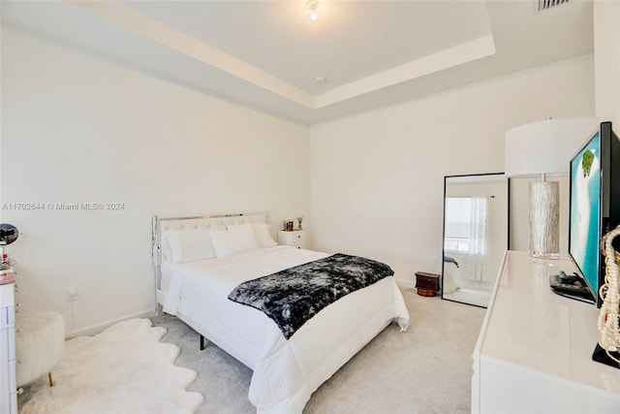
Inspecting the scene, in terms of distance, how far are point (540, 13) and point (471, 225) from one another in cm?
211

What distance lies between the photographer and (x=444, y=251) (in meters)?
3.46

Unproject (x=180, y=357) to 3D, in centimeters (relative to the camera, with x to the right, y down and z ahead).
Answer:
(-105, 121, 219)

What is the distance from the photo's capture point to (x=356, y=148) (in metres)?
4.34

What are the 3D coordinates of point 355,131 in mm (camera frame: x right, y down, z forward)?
(725, -1215, 4359)

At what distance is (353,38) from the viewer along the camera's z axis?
8.83 ft

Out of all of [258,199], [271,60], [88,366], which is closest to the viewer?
[88,366]

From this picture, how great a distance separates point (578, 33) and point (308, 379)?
3.48 m

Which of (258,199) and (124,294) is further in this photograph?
(258,199)

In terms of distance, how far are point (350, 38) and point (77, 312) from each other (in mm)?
3700

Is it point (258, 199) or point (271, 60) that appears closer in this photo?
point (271, 60)

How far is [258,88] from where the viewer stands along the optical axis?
11.1 feet

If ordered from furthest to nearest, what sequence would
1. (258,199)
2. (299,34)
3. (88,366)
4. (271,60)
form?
1. (258,199)
2. (271,60)
3. (299,34)
4. (88,366)

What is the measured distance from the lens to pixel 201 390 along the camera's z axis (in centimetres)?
182

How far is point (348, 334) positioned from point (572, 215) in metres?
1.52

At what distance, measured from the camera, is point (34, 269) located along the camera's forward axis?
231cm

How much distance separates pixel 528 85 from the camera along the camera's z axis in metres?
2.97

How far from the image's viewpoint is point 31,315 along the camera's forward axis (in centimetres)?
188

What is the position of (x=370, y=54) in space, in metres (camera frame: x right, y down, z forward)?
(0.67, -1.68, 2.99)

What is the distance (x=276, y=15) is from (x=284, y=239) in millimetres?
2918

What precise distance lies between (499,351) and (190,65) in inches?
130

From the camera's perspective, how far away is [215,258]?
3010 millimetres
